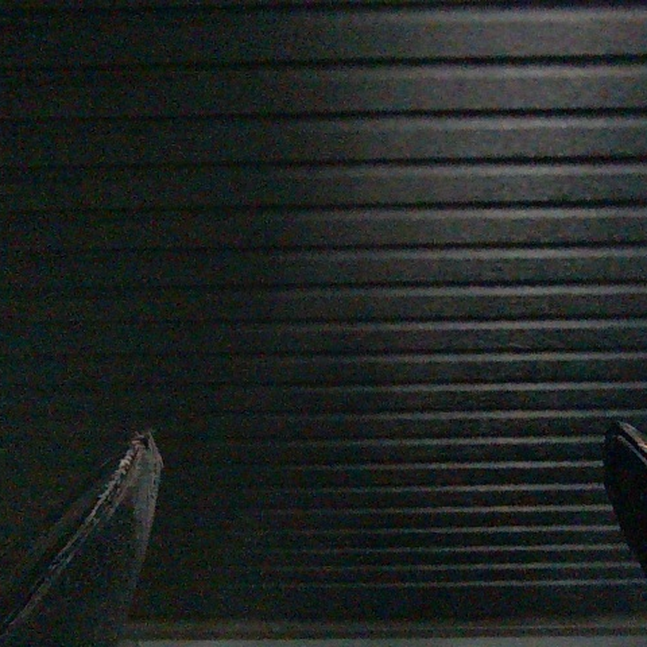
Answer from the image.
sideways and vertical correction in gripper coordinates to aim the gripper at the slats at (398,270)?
Move 31 mm right and 53 mm down.
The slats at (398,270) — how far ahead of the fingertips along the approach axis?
Roughly 206 mm ahead of the tips.
